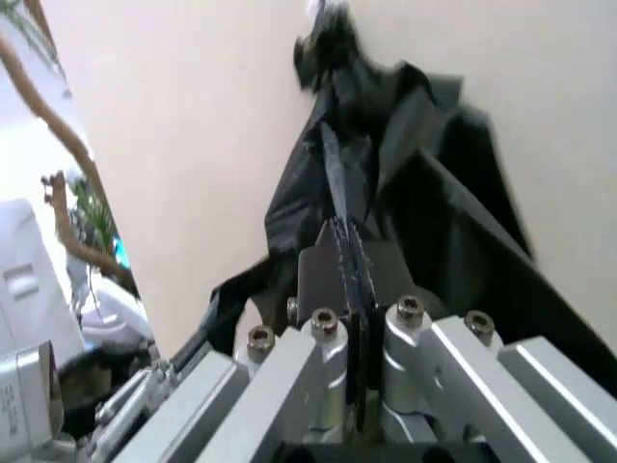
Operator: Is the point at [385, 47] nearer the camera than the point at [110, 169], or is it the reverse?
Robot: the point at [385, 47]
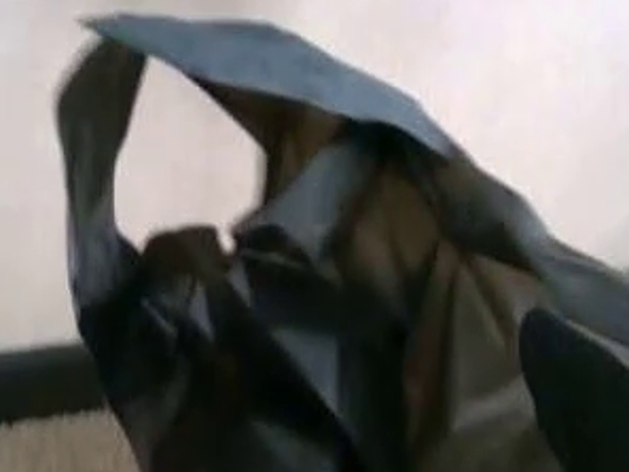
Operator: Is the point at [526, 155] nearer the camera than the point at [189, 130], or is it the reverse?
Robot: the point at [189, 130]
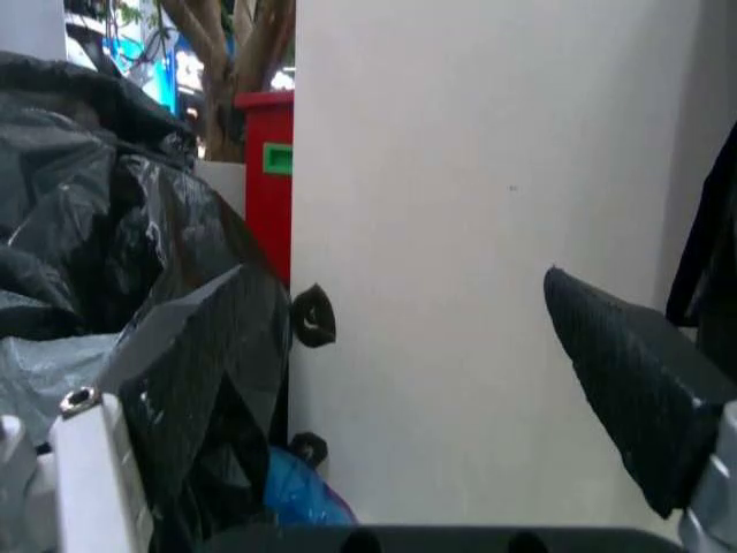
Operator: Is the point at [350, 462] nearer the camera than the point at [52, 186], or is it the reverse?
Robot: the point at [52, 186]
